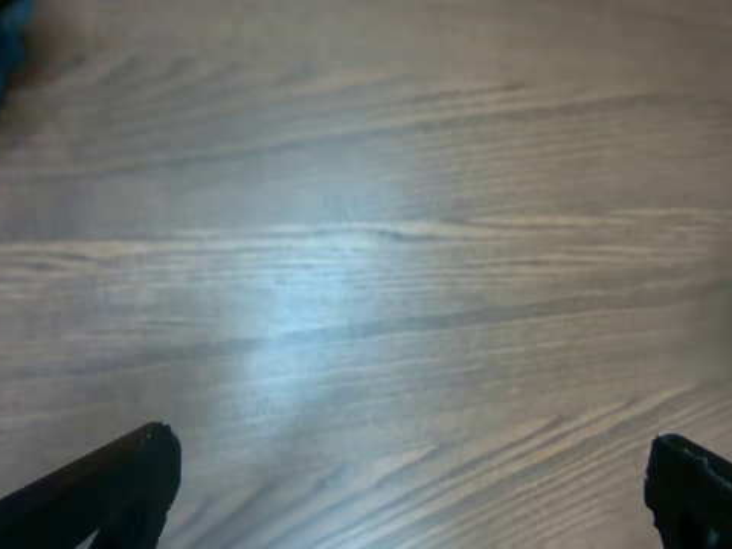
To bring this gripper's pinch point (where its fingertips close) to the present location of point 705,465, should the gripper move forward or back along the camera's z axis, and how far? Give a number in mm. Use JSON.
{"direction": "back", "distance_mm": 22}

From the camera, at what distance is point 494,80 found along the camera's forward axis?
412 millimetres

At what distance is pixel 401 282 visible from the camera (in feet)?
1.179

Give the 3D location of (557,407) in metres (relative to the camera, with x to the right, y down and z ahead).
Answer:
(0.150, 0.105, 0.375)

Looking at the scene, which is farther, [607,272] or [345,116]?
[607,272]

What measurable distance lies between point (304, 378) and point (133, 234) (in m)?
0.139

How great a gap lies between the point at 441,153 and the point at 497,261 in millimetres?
96

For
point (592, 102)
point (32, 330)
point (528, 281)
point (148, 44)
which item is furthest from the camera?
point (592, 102)

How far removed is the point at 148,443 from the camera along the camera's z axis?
0.090 meters

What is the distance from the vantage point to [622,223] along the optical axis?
0.423 m

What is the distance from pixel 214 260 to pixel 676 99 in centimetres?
46.4

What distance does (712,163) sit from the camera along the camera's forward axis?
46.7cm

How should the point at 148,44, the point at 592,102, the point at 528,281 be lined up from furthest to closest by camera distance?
the point at 592,102
the point at 528,281
the point at 148,44

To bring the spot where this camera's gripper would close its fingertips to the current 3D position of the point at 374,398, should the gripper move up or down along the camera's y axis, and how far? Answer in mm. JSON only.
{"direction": "down", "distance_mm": 51}

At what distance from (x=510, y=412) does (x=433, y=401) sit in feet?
0.207

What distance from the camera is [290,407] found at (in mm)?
326

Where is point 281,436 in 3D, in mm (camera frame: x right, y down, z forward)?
(-53, 103, 322)

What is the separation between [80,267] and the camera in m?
0.309

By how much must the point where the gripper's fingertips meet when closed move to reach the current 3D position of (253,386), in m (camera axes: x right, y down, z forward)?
(-0.079, 0.037, 0.228)

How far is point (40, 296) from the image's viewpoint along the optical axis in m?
0.302

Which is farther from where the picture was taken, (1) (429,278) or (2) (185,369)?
(1) (429,278)

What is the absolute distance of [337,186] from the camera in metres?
0.359

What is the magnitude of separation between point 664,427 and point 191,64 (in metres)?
0.465

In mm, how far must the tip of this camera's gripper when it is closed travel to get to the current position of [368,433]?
252

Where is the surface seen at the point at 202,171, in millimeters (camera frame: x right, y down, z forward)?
(-106, -67, 336)

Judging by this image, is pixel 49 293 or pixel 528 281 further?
pixel 528 281

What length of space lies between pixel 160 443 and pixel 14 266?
10.42 inches
